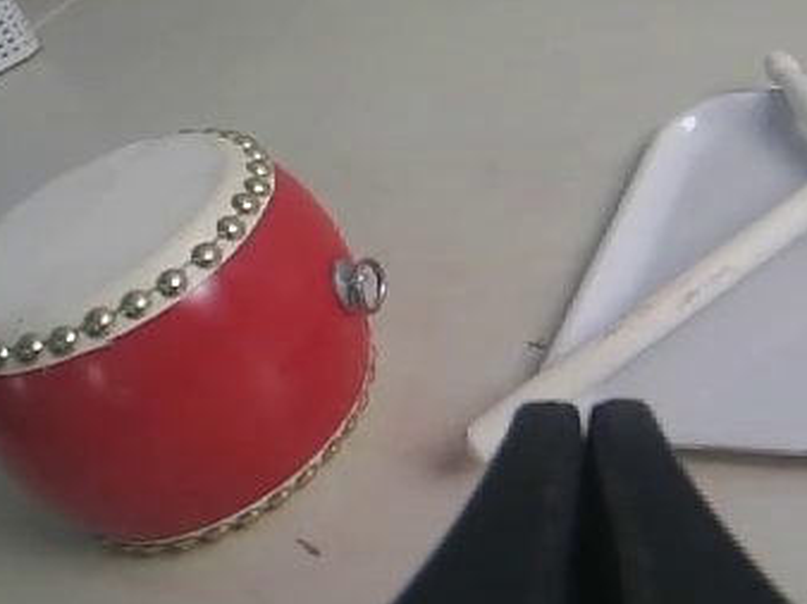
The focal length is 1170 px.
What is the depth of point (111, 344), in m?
0.363
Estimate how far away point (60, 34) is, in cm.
97.1
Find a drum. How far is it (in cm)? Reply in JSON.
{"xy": [153, 340], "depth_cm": 36.7}
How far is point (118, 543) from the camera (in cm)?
42.3
